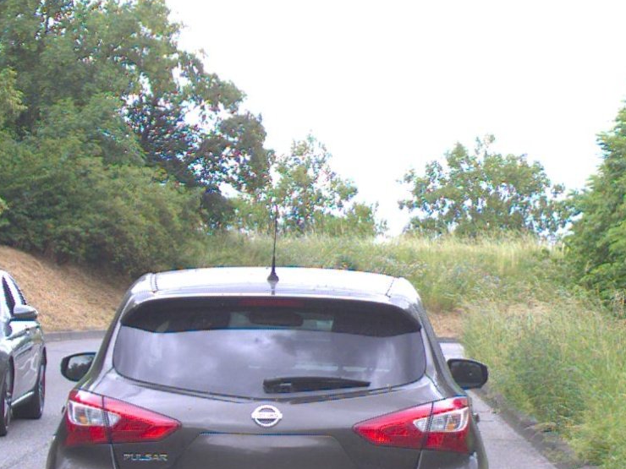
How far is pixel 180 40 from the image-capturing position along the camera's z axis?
75.4 metres

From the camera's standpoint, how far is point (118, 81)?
73.5m

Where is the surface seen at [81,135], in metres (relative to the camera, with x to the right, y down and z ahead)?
(-5.70, -2.43, 71.61)

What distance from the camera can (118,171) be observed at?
68904mm

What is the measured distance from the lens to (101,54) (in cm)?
7319

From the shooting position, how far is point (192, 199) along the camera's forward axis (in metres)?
71.1

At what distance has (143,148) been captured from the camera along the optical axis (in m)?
72.4

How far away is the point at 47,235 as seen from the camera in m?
68.3

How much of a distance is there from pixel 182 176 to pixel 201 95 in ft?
17.1

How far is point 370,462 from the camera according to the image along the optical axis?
10.8 m

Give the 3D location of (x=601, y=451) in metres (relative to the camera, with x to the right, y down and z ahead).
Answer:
(2.12, 1.58, 21.20)

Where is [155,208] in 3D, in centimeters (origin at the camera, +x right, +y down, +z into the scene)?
(-375, -61, 6896)

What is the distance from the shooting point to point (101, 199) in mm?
69434
